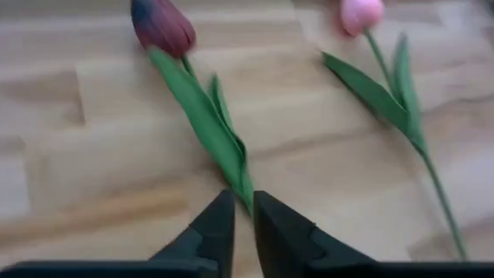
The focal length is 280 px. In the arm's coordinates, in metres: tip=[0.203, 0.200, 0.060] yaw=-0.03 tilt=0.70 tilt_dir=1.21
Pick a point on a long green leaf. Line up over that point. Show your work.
Long green leaf: pixel (217, 137)
Where the gripper would land: (207, 217)
Offset right in the picture ≈ 0.002 m
Offset up in the picture ≈ 0.045 m
Picture right, in the arm's axes = (cos(yaw), sin(yaw)) = (cos(-0.03), sin(-0.03)) = (1.000, -0.030)
Picture up, in the arm's axes = (-sin(yaw), cos(yaw)) = (0.030, 1.000)
Move = offset right · picture right + offset up · picture up = 0.002 · (1.000, -0.030) + 0.045 · (0.030, 1.000) = (0.003, 0.045) m
Target = tip + move = (0.203, 0.200) + (0.003, 0.045) = (0.206, 0.245) m
Length of the move = √(0.003² + 0.045²) = 0.045 m
Already lined up (within 0.02 m)? 0.045 ≥ 0.02, so no
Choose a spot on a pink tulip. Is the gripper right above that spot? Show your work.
Pink tulip: pixel (361, 8)
Where the gripper would land: (207, 217)
Offset right in the picture ≈ 0.118 m
Offset up in the picture ≈ 0.163 m
Picture right, in the arm's axes = (cos(yaw), sin(yaw)) = (cos(-0.03), sin(-0.03)) = (1.000, -0.030)
Picture up, in the arm's axes = (-sin(yaw), cos(yaw)) = (0.030, 1.000)
Move = offset right · picture right + offset up · picture up = 0.118 · (1.000, -0.030) + 0.163 · (0.030, 1.000) = (0.123, 0.159) m
Target = tip + move = (0.203, 0.200) + (0.123, 0.159) = (0.326, 0.359) m
Length of the move = √(0.123² + 0.159²) = 0.201 m
Lined up (within 0.02 m)? 0.201 ≥ 0.02, so no
